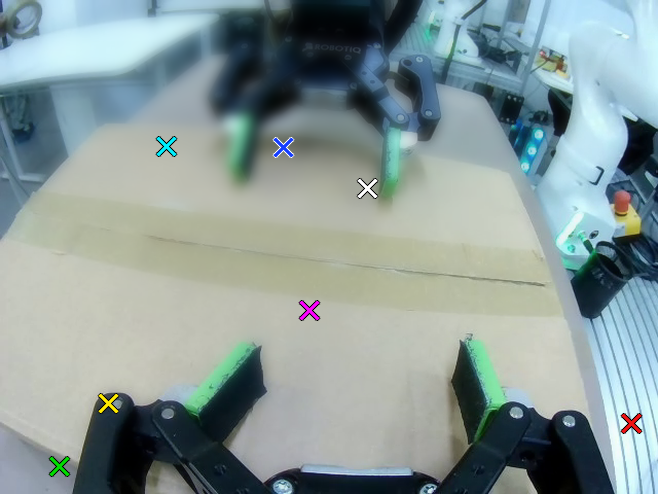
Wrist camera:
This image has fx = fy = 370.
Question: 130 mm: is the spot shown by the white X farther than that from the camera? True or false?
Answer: true

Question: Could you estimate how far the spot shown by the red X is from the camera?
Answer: 362 mm

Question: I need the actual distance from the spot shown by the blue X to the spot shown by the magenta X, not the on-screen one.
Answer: 140 mm

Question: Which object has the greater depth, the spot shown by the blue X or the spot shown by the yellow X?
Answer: the spot shown by the blue X

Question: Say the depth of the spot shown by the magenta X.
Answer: 163 mm

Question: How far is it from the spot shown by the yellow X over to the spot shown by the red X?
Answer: 599 mm

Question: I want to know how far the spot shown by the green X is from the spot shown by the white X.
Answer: 283 mm

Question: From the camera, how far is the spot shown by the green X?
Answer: 173 mm

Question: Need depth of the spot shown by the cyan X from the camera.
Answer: 251 mm

